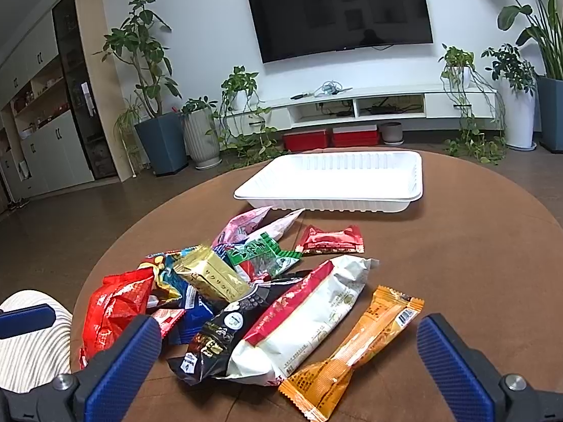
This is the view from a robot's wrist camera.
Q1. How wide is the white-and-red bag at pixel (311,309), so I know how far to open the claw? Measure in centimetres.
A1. about 4.6 centimetres

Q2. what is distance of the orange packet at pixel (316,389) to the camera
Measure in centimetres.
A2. about 18.1 centimetres

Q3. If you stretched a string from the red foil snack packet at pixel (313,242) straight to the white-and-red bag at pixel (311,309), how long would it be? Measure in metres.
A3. about 0.120 metres

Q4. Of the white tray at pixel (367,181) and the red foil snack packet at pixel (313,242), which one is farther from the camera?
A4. the white tray

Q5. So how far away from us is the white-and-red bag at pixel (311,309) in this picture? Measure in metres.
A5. about 0.231 metres

